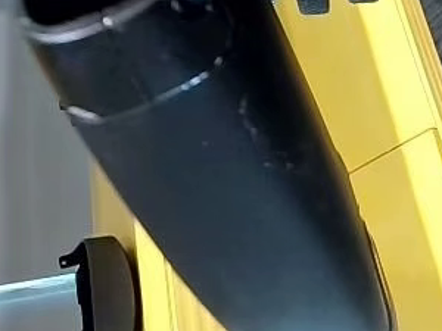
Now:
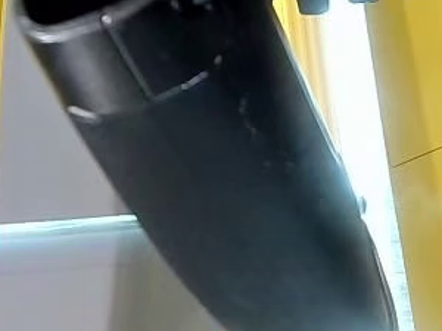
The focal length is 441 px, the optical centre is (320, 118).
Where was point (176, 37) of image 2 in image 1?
on the gripper
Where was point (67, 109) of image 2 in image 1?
on the gripper
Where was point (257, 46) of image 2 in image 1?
on the gripper
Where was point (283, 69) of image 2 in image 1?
on the gripper
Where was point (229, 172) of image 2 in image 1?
on the gripper
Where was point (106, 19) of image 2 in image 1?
on the gripper
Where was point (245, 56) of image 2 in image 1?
on the gripper
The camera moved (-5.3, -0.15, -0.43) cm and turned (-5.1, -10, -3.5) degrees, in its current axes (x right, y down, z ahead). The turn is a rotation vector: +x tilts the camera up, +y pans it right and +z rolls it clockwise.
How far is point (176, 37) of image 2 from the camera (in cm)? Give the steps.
Match in image 1: it moves with the camera, so can't triangulate
Depth by eye ≈ 5.5 cm
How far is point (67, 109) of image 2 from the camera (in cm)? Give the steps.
Match in image 1: it moves with the camera, so can't triangulate
Depth by eye ≈ 6.0 cm
